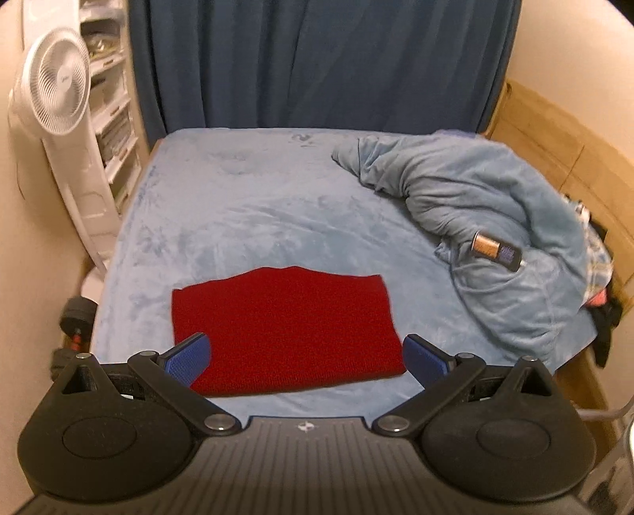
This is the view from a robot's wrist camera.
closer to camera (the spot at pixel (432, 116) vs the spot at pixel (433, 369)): the spot at pixel (433, 369)
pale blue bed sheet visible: 1
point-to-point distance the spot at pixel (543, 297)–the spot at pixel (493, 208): 31.8 cm
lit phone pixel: (497, 250)
